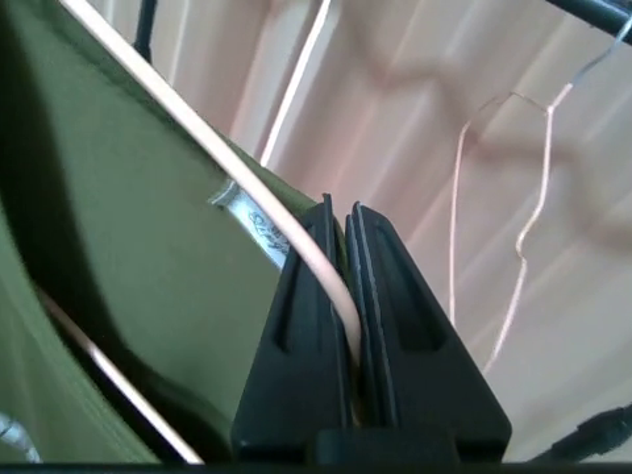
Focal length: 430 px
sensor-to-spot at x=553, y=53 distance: 50.0 cm
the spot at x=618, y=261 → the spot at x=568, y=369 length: 21.3 cm
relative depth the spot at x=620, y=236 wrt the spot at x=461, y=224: -9.6 cm
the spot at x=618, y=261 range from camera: 57.6 cm
